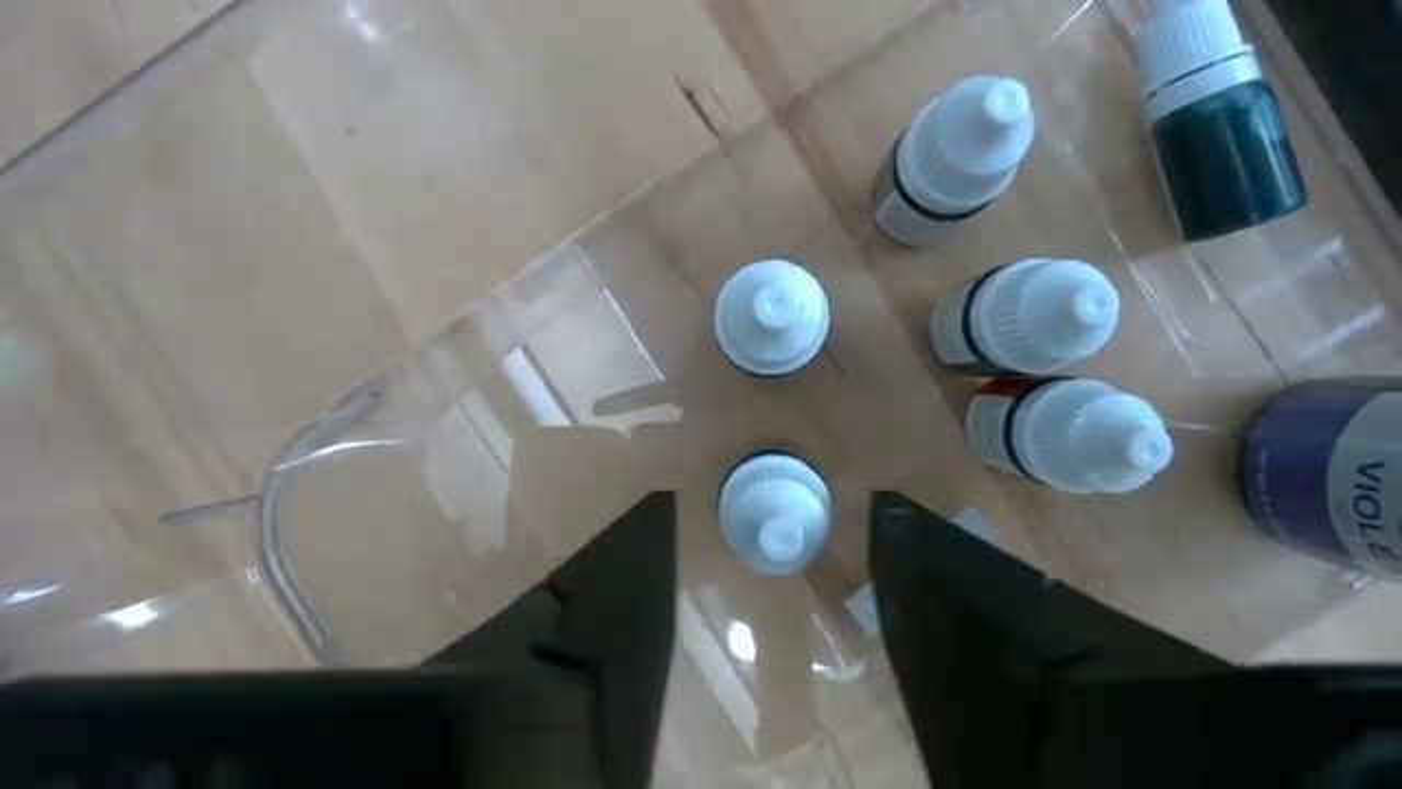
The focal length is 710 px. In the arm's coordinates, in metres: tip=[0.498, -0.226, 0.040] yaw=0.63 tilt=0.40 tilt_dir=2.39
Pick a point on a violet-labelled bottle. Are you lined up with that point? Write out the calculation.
Violet-labelled bottle: pixel (1326, 474)
Where the gripper would land: (774, 517)
Error right in the image ≈ 0.092 m
Error up in the image ≈ 0.006 m
Image right, in the arm's axes = (cos(yaw), sin(yaw)) = (cos(0.63), sin(0.63)) = (0.808, 0.589)
Image up, in the arm's axes = (-sin(yaw), cos(yaw)) = (-0.589, 0.808)
Move = error right × image right + error up × image up = 0.092 × (0.808, 0.589) + 0.006 × (-0.589, 0.808) = (0.071, 0.059) m
New position = tip + move = (0.498, -0.226) + (0.071, 0.059) = (0.569, -0.167) m
Length of the move = √(0.071² + 0.059²) = 0.092 m
Lined up (within 0.02 m)? 0.092 ≥ 0.02, so no
